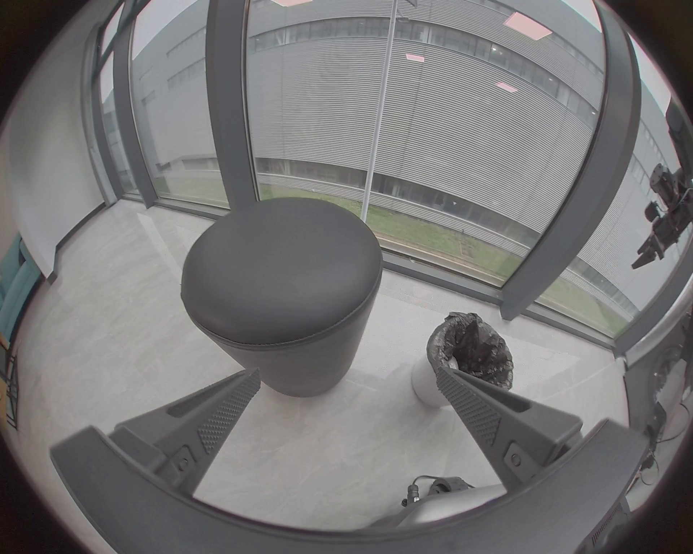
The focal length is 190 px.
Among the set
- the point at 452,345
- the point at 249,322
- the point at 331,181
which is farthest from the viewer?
the point at 331,181

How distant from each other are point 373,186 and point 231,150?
0.659 meters

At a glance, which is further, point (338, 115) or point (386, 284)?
point (386, 284)

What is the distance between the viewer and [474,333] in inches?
17.24

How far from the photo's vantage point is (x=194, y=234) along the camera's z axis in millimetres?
937

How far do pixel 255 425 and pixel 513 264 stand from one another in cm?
116.6

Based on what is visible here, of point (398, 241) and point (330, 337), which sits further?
point (398, 241)

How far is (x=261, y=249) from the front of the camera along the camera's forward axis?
0.244 m

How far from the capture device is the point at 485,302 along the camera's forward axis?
79.0 cm

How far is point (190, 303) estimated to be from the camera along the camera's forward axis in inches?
7.36

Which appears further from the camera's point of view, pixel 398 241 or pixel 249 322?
pixel 398 241

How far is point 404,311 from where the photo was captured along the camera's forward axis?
0.725 meters

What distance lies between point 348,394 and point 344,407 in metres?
0.040

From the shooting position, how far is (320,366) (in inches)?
10.51

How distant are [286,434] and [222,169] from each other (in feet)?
3.485

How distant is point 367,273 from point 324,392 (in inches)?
17.27

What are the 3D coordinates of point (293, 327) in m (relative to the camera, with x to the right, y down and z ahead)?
(-0.055, 0.051, 0.185)

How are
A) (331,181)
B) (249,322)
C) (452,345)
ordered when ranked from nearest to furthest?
(249,322), (452,345), (331,181)

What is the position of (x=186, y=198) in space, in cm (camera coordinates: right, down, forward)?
(-129.2, -64.1, 114.6)

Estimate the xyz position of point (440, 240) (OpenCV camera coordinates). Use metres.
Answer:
(0.410, -0.169, 0.765)

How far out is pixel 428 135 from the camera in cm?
51.1

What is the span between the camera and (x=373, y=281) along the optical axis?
245mm

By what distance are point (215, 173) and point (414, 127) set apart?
3.618 feet
